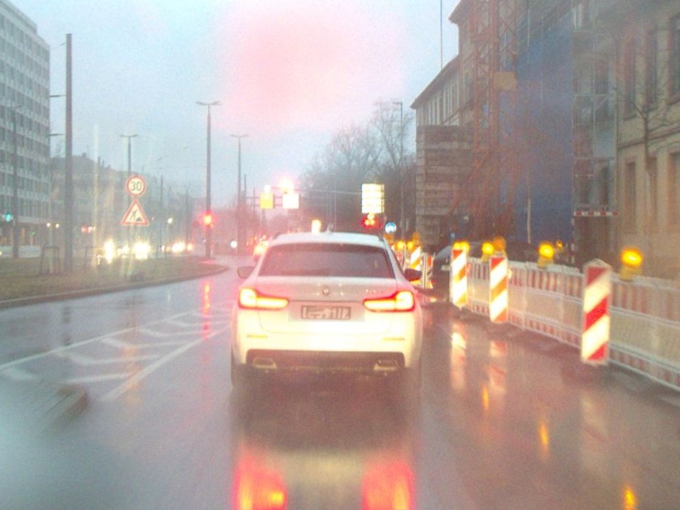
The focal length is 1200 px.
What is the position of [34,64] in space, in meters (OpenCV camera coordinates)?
(-8.41, -4.99, 32.57)

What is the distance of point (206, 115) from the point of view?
110 ft

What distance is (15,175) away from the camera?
32.9 meters

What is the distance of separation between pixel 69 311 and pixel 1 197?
3.55 meters

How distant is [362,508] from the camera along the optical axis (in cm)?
1028

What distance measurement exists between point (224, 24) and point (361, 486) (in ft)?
80.6

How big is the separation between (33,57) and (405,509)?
997 inches

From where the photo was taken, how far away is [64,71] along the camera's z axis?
108 feet

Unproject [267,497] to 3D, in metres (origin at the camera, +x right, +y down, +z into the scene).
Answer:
(-0.63, 1.97, 10.27)

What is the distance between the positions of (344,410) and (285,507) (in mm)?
933

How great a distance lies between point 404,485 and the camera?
10395mm

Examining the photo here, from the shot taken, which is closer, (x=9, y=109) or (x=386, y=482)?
(x=386, y=482)

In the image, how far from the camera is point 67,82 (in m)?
32.9

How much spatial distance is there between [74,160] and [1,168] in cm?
395

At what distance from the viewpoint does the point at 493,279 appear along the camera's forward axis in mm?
19708

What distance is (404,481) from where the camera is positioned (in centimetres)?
1035

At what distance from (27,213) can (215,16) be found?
7425 millimetres

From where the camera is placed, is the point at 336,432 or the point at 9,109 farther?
the point at 9,109

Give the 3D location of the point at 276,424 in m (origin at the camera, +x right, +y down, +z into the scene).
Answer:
(-0.55, 1.39, 10.34)

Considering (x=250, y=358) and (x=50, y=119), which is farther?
(x=50, y=119)

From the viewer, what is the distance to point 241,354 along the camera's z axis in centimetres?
1036
